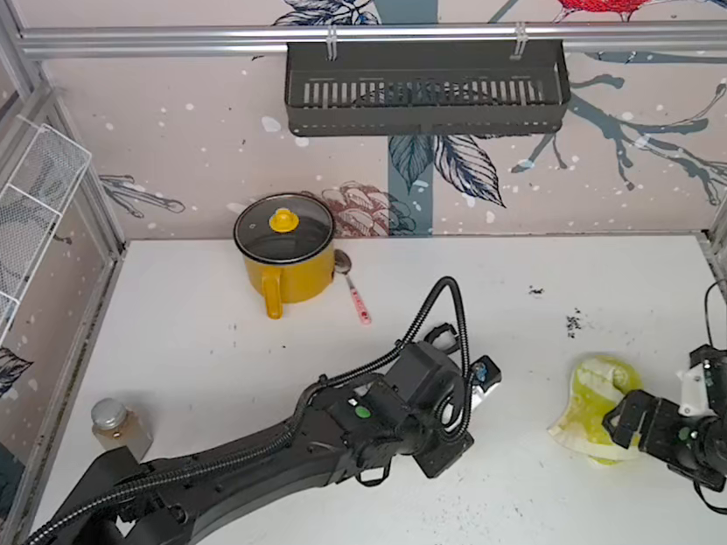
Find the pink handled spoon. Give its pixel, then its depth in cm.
(342, 262), 118.7 cm
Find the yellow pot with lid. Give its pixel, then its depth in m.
(283, 239), 1.087 m
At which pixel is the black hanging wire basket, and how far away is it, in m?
(517, 87), 0.957 m
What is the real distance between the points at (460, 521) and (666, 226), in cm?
74.5
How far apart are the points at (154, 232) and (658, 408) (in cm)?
97.2
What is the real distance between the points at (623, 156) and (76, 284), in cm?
103.0
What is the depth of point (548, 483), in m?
0.926
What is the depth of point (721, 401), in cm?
62.1
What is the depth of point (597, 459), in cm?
93.1
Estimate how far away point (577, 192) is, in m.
1.203
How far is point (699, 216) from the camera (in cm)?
122.6
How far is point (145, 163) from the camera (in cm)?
114.5
